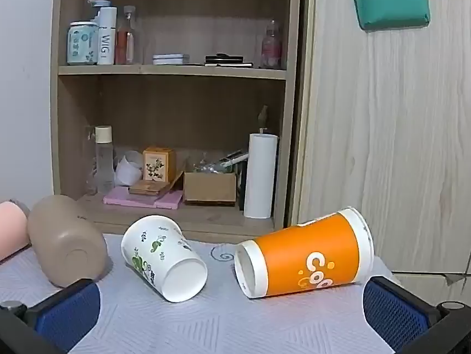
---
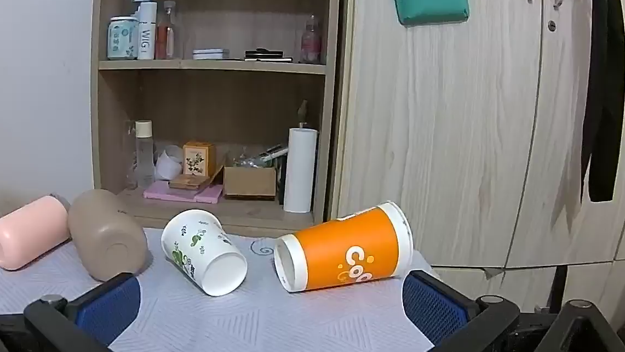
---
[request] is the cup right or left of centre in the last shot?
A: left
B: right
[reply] A: left
